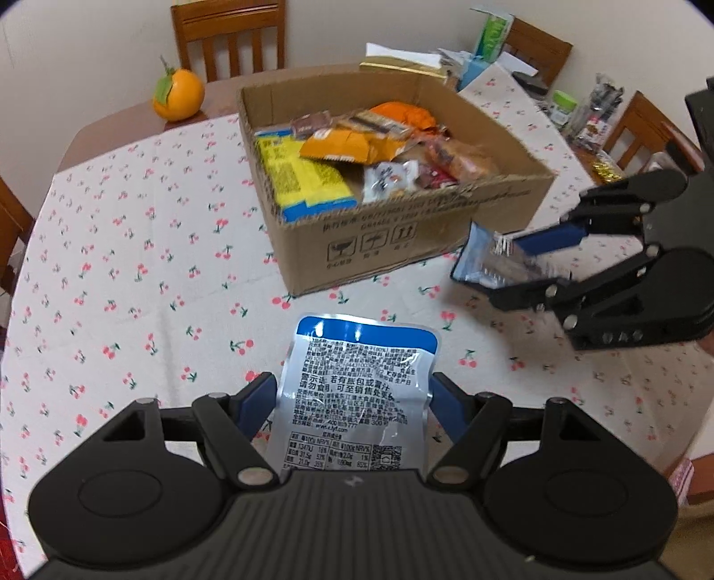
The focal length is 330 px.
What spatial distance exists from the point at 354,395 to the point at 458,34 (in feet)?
5.232

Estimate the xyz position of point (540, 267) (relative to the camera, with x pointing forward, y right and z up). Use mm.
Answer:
(201, 128, 22)

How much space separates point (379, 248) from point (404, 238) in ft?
0.068

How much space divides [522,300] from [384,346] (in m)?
0.084

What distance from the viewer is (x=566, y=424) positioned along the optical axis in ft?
0.258

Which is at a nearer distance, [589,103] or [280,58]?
[589,103]

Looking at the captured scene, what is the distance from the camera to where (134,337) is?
0.713ft

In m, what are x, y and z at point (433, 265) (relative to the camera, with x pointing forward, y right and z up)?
(0.274, 0.067, 0.029)

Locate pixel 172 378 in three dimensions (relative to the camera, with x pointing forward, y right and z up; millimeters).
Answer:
(206, -127, -55)

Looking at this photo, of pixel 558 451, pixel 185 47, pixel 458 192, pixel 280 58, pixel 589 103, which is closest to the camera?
pixel 558 451

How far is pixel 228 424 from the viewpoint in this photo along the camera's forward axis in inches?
3.14

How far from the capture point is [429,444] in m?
0.194

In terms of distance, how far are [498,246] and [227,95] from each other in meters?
0.483

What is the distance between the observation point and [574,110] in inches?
17.21

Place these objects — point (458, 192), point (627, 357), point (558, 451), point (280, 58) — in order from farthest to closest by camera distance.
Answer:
1. point (280, 58)
2. point (627, 357)
3. point (458, 192)
4. point (558, 451)

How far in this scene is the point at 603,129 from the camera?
0.411 meters

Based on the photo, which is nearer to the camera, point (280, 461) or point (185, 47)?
point (280, 461)

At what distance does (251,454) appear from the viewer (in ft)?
0.221

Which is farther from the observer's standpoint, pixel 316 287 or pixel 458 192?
pixel 316 287

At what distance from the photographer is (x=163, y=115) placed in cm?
36.5

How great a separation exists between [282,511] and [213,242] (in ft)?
0.863

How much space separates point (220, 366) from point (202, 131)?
12.96 inches

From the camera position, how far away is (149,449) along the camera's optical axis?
61 millimetres
